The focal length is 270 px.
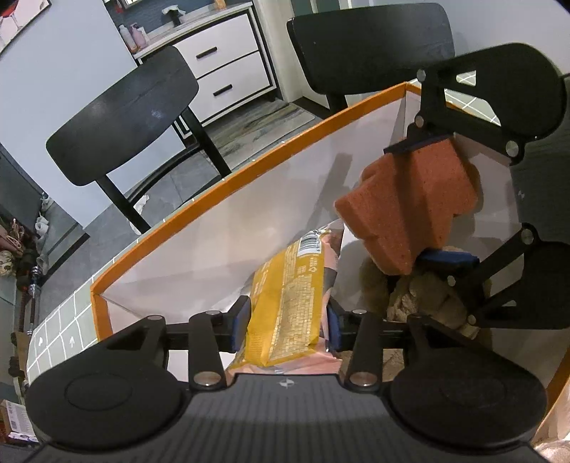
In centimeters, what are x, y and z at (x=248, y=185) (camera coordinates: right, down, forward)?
(-2.5, -3.4, 17.3)

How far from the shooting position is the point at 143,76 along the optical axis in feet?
1.629

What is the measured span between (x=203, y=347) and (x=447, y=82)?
0.488 ft

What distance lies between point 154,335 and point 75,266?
1.966 m

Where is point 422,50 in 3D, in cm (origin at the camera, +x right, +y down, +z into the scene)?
(30.3, -41.5, 43.2)

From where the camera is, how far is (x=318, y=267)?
0.427ft

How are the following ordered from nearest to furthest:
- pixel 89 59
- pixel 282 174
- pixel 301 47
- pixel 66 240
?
pixel 282 174 < pixel 301 47 < pixel 89 59 < pixel 66 240

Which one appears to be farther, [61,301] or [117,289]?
[61,301]

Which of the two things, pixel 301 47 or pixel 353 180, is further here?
pixel 301 47

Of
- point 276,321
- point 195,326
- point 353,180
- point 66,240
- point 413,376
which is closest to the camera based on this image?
point 413,376

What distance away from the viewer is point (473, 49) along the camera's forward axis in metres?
0.492

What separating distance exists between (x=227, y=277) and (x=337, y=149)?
0.443 feet

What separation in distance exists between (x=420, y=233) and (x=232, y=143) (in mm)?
1682

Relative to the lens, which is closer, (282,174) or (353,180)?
(282,174)

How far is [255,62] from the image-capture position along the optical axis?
60.69 inches

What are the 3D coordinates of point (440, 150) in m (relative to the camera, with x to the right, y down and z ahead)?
(0.096, -0.053, 0.141)

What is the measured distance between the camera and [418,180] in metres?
0.148

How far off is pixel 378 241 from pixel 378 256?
0.012m

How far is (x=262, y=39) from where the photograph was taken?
1434mm

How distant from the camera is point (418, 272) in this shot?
0.517 ft

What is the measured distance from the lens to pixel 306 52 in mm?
389

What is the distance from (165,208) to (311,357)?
158.7 cm

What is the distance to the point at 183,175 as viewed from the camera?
63.68 inches
